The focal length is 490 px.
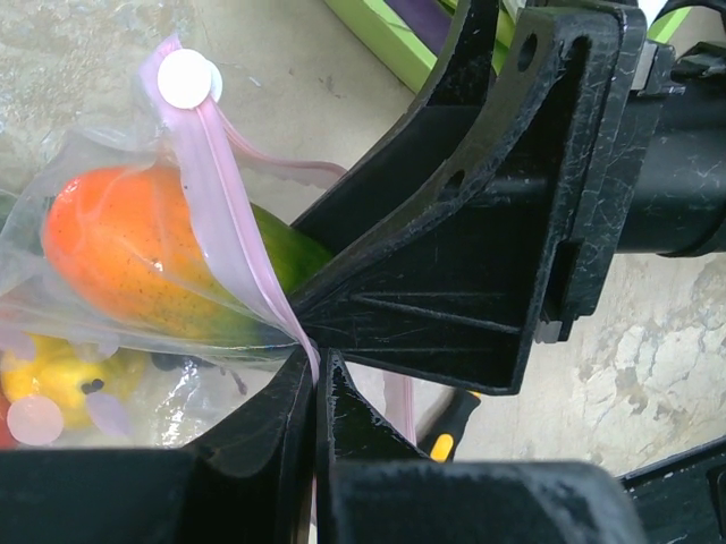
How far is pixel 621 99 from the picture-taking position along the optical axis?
102mm

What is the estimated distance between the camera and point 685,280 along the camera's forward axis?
461 mm

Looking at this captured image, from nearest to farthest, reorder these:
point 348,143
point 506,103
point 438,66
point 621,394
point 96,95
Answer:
point 506,103 < point 438,66 < point 96,95 < point 348,143 < point 621,394

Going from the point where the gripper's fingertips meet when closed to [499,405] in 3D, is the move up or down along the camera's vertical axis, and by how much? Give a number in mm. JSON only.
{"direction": "down", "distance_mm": 85}

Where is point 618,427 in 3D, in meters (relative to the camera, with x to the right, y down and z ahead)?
(0.230, 0.140, 0.446)

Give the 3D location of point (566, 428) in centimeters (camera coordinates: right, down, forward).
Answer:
(17.6, 13.6, 42.8)

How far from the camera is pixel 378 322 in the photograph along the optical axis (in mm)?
150

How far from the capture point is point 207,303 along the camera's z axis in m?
0.149

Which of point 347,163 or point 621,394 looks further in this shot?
point 621,394

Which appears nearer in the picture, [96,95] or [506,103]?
[506,103]

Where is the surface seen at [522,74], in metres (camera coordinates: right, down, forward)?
(0.034, -0.043, 0.107)

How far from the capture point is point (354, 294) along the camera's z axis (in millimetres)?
147

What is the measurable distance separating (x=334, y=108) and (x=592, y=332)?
290mm

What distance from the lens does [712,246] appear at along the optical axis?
153mm

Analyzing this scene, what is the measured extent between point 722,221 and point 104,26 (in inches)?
13.54

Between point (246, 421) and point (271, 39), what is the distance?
0.316 meters

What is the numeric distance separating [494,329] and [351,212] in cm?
8.1

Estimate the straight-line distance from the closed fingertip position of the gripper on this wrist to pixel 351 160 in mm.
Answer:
236

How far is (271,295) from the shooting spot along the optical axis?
138 mm

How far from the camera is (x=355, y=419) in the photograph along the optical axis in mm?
88

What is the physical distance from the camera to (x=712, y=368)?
1.565ft

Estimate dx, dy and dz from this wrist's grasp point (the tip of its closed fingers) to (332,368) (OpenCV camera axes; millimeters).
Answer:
(6, -1, -28)

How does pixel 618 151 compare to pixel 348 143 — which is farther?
pixel 348 143

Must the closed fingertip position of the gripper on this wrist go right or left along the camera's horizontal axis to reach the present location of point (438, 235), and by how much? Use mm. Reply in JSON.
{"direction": "right", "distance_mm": 34}

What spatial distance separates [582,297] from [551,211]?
3.7 cm

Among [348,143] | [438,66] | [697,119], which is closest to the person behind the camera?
[697,119]

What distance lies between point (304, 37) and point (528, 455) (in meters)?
0.376
